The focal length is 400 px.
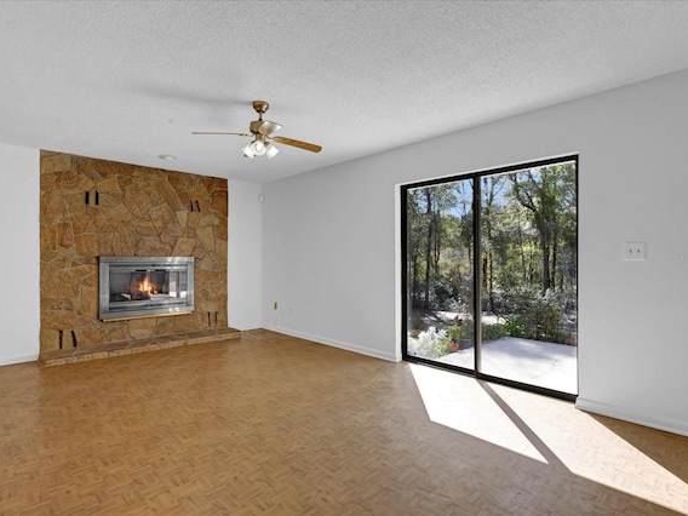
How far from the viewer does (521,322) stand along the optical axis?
3950 mm

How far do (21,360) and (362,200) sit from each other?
459 centimetres

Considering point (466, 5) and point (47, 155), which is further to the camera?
point (47, 155)

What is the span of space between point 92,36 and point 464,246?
12.0ft

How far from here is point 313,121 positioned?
3842 mm

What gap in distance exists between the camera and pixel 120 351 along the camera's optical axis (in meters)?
5.06

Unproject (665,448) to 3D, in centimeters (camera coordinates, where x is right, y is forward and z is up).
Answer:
(210, 269, -125)

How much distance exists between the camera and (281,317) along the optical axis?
671 centimetres

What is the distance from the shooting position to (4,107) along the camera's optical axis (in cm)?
344

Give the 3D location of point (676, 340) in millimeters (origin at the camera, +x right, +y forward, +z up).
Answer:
(2363, 2922, -591)

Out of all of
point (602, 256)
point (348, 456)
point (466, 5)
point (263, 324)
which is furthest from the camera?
point (263, 324)

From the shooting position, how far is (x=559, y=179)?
3.69 metres

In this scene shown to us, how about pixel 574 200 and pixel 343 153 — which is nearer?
pixel 574 200

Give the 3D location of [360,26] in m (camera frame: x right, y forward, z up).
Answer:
(0.09, 2.31, 1.33)

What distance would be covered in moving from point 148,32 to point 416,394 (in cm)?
345

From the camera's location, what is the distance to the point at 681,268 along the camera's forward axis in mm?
2907

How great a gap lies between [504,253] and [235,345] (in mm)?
3758

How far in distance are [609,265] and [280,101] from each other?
117 inches

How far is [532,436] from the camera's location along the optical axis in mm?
2873

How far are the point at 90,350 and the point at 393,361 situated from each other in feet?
12.4

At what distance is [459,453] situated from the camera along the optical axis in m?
2.62

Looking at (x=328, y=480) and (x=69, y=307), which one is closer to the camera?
(x=328, y=480)

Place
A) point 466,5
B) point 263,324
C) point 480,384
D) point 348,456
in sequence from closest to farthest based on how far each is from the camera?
point 466,5 < point 348,456 < point 480,384 < point 263,324
